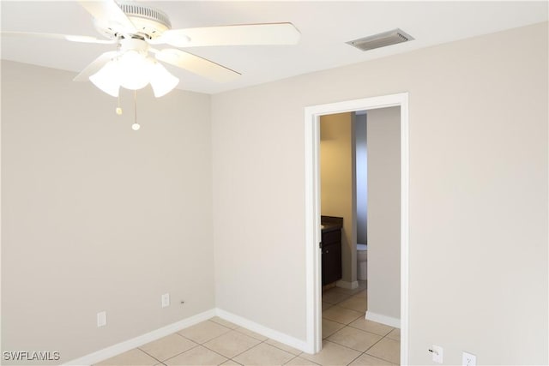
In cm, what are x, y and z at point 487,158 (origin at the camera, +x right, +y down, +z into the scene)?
(130, -15, 234)

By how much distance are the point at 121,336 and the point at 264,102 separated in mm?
2493

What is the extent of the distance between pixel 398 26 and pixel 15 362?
3.46m

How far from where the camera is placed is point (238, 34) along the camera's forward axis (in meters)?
1.45

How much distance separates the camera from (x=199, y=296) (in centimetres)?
408

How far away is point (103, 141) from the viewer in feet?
10.8

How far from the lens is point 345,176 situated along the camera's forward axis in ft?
16.3

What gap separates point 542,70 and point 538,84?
75mm

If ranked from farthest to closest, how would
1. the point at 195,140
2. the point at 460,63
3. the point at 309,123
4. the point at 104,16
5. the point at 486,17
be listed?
the point at 195,140 → the point at 309,123 → the point at 460,63 → the point at 486,17 → the point at 104,16

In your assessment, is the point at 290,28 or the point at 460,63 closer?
the point at 290,28

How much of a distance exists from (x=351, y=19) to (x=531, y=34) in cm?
105

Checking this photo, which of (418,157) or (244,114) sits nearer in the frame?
(418,157)

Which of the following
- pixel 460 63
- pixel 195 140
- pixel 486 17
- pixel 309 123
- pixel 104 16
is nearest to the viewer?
pixel 104 16

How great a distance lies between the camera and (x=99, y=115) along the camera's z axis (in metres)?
3.26

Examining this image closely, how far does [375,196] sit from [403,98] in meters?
1.47

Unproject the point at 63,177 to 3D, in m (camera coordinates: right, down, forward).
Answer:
(-1.68, -0.04, 3.05)

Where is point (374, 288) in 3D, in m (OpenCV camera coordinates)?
(1.03, 1.09, 3.97)

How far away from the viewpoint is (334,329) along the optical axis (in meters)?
3.78

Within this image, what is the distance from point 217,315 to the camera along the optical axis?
4211mm

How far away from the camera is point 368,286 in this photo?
4.00 m

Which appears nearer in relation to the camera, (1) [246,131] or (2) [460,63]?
(2) [460,63]

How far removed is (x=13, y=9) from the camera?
1.84 m

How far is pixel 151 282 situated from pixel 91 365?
2.68ft
